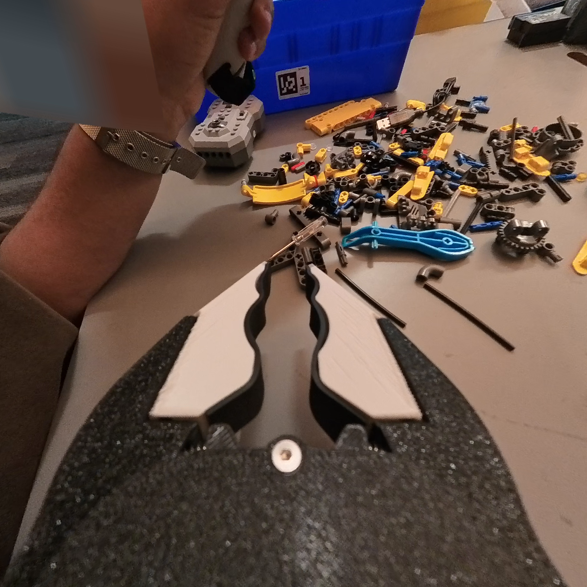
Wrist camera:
- Estimate, in the real 3D scene, the distance from the grey table at (536, 410) to the spot at (317, 304). Answer in metres. No need to be exact. Answer in JSON.
- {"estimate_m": 0.15}
- What's the camera-distance offset of the spot at (436, 55) beyond the spot at (487, 487)? Answer in metres. No need to be exact. Answer in JSON.
- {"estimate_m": 0.33}
- Tell me how far into the scene the grey battery box at (227, 136) sits, measured from the camera. Answer in metres. No need to be exact. Answer in JSON.
- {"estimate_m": 0.26}
